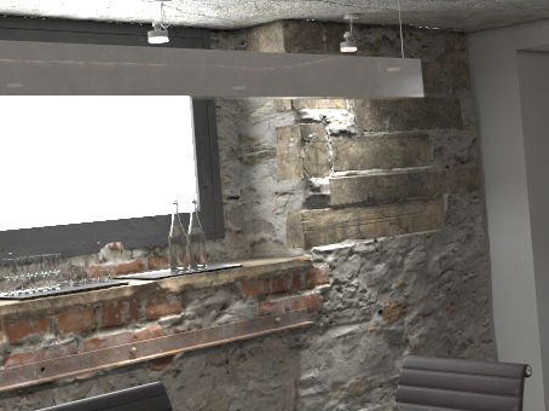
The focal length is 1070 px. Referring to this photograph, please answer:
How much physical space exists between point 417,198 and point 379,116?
1.59 ft

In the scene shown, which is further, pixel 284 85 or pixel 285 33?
pixel 285 33

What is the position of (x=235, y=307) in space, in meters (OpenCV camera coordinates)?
(-0.16, 0.42, 4.55)

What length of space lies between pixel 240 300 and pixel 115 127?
35.8 inches

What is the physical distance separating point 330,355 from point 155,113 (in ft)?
4.42

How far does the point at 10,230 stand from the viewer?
4.32m

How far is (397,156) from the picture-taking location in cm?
528

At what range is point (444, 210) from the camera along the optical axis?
5.51 meters

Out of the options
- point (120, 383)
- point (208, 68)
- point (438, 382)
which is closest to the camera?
point (208, 68)

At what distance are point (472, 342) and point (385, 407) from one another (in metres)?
2.48

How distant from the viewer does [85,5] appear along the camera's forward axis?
4.21 meters

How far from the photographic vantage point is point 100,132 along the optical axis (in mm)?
4628

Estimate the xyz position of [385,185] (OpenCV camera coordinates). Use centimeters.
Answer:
(54, -10, 520)

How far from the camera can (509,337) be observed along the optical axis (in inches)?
224

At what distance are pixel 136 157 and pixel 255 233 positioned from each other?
70cm

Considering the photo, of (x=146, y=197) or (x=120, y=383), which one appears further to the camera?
(x=146, y=197)

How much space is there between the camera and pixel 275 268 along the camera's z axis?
469cm

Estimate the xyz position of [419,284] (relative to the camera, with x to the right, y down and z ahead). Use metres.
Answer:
(0.72, 0.40, 5.34)

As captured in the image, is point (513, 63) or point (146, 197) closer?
point (146, 197)

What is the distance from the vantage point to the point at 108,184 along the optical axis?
4647 millimetres

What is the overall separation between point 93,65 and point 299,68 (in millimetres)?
606

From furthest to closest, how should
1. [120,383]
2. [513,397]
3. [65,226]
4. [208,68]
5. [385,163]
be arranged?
[385,163] → [65,226] → [120,383] → [513,397] → [208,68]

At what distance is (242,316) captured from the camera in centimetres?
457
